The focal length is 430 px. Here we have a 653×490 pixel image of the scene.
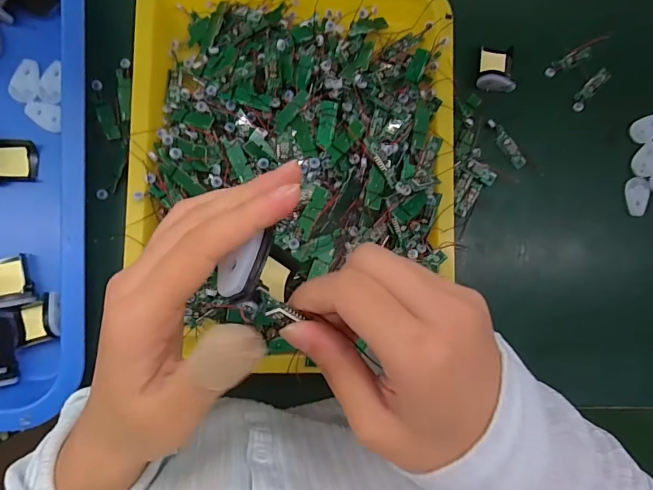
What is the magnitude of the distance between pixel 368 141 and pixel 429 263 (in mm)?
110

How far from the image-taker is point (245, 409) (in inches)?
11.93

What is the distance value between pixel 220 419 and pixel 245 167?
0.186 metres

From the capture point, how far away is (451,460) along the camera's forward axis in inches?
6.12

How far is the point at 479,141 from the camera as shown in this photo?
39.4cm

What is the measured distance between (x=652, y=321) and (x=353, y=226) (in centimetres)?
29.5

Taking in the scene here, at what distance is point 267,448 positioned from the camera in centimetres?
24.5

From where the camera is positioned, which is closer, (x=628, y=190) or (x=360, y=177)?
(x=360, y=177)

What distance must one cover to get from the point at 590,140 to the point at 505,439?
350mm

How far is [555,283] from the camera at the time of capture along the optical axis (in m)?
0.397

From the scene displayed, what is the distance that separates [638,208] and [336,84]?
11.95 inches

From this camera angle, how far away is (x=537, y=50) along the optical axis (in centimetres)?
40.6

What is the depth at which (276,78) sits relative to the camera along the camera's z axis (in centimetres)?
34.5

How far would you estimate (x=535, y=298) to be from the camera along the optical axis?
15.70 inches

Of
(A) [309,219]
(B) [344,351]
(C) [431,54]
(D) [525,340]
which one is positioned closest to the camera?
(B) [344,351]

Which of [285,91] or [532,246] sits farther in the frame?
[532,246]

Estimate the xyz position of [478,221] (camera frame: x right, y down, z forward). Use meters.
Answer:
(0.139, -0.021, 0.387)

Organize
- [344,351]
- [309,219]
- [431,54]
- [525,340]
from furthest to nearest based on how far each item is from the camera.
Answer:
[525,340], [431,54], [309,219], [344,351]

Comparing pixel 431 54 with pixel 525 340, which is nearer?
pixel 431 54

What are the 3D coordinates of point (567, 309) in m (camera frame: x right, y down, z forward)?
(0.226, 0.061, 0.399)

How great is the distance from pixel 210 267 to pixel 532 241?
333mm

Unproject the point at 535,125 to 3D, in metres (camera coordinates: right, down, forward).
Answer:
(0.195, -0.112, 0.397)

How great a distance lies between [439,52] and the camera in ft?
1.174
